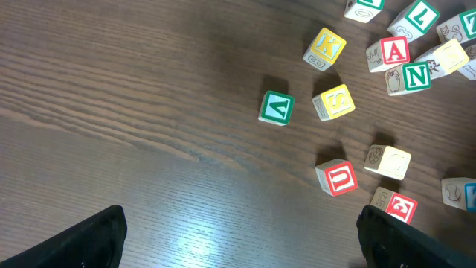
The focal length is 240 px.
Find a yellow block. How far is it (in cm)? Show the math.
Location: (328, 45)
Endpoints: (316, 37), (339, 53)
Apparent size = sqrt((339 - 316)^2 + (53 - 37)^2) = 28 px
Physical size: about 3.1 cm
Distance from the camera = focal length * physical size / apparent size = 240 * 3.1 / 28 = 26.6 cm
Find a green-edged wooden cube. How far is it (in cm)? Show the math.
Location: (278, 103)
Endpoints: (273, 123), (280, 93)
Apparent size = sqrt((280 - 273)^2 + (123 - 93)^2) = 31 px
Physical size: about 3.2 cm
Distance from the camera = focal length * physical size / apparent size = 240 * 3.2 / 31 = 24.8 cm
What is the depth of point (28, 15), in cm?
28.5
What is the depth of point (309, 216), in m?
0.285
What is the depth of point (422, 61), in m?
0.276
